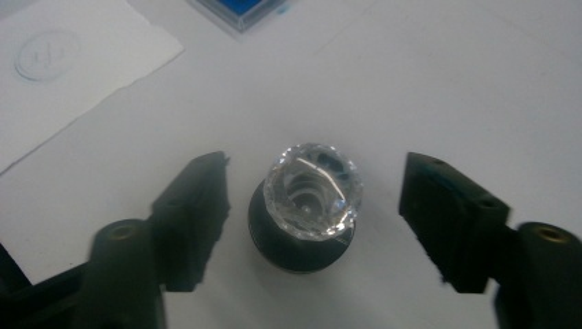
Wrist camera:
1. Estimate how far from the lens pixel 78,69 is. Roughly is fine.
0.20 meters
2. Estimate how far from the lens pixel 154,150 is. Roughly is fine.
0.18 meters
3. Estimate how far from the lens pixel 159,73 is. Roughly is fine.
0.20 meters
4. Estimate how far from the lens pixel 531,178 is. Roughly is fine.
0.19 meters
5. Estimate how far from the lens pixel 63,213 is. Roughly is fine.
0.16 meters
